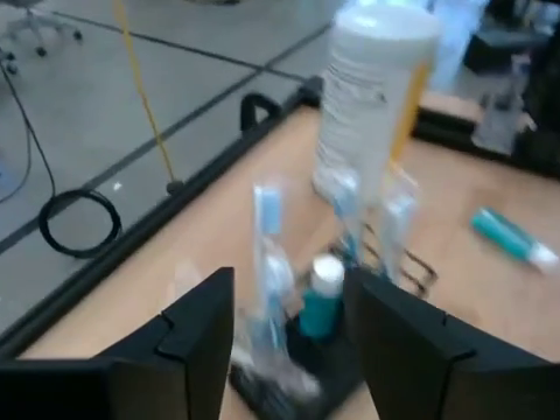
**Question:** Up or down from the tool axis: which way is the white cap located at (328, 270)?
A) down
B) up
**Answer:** A

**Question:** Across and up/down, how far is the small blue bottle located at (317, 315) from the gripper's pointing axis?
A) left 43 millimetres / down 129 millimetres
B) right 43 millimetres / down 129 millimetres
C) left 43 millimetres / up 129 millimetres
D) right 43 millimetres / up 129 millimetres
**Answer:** B

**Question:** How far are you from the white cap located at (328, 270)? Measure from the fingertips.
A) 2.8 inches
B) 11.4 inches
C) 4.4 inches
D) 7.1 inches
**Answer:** D

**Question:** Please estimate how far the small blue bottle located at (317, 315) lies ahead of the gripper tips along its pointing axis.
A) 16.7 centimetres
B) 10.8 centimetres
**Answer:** A

